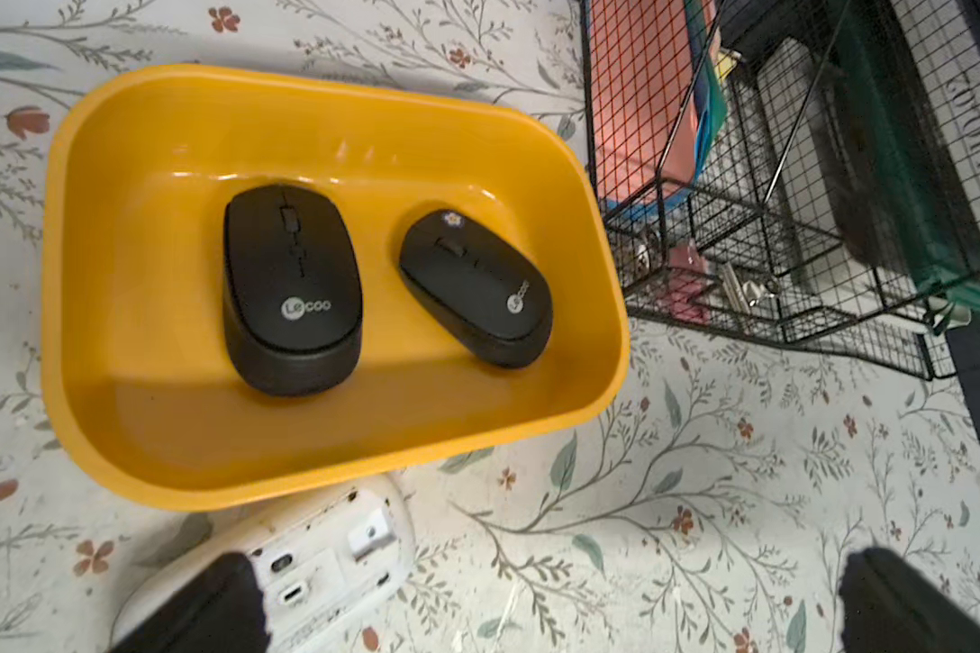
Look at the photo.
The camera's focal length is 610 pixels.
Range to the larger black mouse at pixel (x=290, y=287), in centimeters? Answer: roughly 26.9 cm
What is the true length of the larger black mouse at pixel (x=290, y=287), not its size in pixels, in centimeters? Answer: roughly 9.5 cm
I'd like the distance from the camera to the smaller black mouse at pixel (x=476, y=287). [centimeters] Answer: roughly 32.4 cm
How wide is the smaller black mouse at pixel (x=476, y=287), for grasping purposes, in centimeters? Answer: roughly 5.5 cm
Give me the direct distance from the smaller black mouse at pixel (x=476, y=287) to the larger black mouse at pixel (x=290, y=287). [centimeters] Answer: roughly 9.4 cm
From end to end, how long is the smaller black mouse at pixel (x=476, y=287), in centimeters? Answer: roughly 9.6 cm
